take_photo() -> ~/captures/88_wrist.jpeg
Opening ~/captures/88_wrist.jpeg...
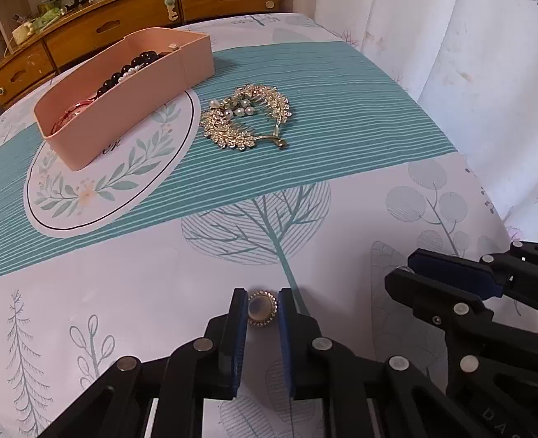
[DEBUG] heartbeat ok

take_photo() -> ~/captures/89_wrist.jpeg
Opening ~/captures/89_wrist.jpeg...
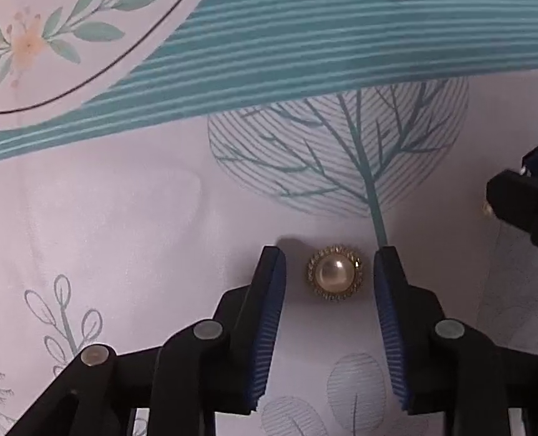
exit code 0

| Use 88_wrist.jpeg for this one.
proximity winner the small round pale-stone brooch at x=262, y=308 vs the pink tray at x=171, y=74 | the small round pale-stone brooch |
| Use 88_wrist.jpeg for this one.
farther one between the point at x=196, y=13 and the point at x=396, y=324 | the point at x=196, y=13 |
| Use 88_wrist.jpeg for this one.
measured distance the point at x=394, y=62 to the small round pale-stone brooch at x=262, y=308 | 20 inches |
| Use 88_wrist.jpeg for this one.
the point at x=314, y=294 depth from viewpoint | 5 inches |
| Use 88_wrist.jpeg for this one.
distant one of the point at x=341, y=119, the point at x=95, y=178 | the point at x=341, y=119 |
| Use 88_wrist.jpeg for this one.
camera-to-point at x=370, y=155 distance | 7 inches |
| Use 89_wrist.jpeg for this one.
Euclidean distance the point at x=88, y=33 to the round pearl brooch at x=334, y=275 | 5 inches |
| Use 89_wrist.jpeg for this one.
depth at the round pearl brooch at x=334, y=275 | 5 inches |
